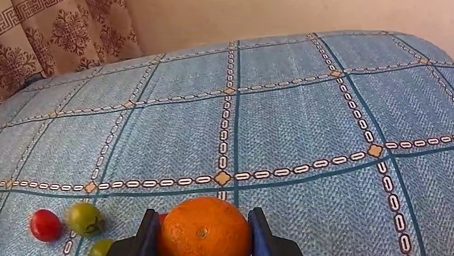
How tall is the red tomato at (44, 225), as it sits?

0.028m

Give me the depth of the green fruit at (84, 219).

0.204m

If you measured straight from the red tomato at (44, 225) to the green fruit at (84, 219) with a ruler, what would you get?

0.044m

